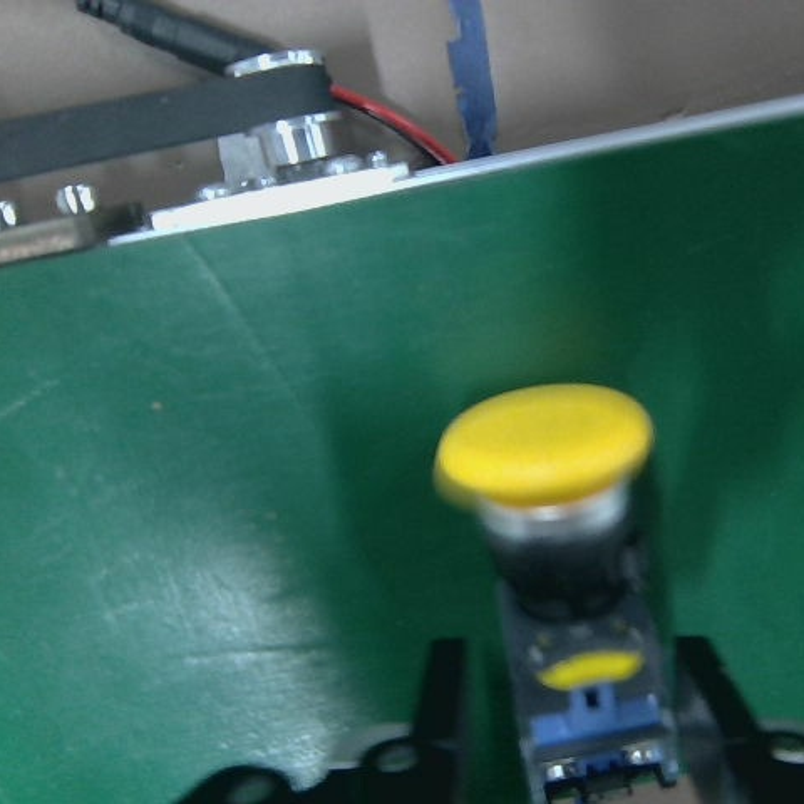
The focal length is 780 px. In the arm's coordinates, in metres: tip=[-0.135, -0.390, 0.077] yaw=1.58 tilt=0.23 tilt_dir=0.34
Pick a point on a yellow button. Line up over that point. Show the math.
Yellow button: pixel (545, 444)
Going straight down, the gripper lands at: (567, 683)
Gap right in the picture: about -0.004 m
Gap up in the picture: about 0.055 m
Picture right, in the arm's axes = (cos(yaw), sin(yaw)) = (cos(1.58), sin(1.58)) = (-0.009, 1.000)
Picture up, in the arm's axes = (-sin(yaw), cos(yaw)) = (-1.000, -0.009)
Move = gap right * picture right + gap up * picture up = -0.004 * (-0.009, 1.000) + 0.055 * (-1.000, -0.009) = (-0.055, -0.004) m
Goal = tip + move = (-0.135, -0.390) + (-0.055, -0.004) = (-0.190, -0.394) m
Distance to move = sqrt((-0.055)^2 + (-0.004)^2) = 0.055 m
Lined up before the move (within 0.02 m)? 0.055 >= 0.02, so no
